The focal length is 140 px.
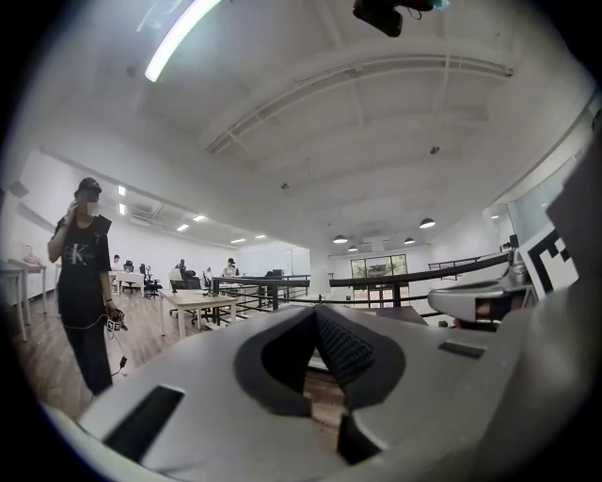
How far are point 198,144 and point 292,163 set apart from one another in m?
2.096

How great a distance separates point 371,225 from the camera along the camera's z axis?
20.686 feet

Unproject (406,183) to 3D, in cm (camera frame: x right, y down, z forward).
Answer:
(308.9, -171.1, 370.6)

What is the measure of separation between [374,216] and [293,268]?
408.3 centimetres

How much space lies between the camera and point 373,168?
3333 millimetres

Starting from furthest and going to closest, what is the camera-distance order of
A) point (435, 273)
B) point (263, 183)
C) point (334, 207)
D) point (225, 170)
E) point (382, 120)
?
1. point (334, 207)
2. point (263, 183)
3. point (225, 170)
4. point (382, 120)
5. point (435, 273)

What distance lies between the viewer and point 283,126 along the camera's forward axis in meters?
2.189

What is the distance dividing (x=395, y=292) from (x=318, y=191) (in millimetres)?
3823

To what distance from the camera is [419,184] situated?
3.618 meters

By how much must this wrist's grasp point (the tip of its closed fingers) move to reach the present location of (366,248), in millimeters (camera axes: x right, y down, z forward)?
(3047, 458, 6877)

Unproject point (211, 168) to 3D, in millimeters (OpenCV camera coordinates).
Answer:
(-1958, -1415, 2400)

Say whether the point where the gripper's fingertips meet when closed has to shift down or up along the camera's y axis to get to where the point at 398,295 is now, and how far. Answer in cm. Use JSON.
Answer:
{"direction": "down", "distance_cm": 48.6}

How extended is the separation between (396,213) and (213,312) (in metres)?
6.853

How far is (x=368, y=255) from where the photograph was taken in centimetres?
687.3

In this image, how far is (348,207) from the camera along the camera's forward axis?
524.5 centimetres

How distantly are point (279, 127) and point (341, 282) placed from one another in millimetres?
2765

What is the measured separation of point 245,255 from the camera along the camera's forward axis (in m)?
6.476

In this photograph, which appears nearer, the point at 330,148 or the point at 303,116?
the point at 303,116

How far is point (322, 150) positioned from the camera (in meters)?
2.806

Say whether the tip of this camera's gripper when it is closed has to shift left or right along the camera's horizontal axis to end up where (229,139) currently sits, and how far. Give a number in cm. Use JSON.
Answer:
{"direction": "left", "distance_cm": 143.9}

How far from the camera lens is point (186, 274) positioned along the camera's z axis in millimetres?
2667

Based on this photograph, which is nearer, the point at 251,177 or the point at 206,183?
the point at 206,183

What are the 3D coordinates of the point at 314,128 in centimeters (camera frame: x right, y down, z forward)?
(14.0, -206.1, 226.8)

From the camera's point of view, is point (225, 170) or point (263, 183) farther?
point (263, 183)

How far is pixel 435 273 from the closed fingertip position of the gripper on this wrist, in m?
1.457

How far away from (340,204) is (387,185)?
177.5 centimetres

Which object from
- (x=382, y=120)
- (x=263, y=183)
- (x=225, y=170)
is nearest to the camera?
(x=382, y=120)
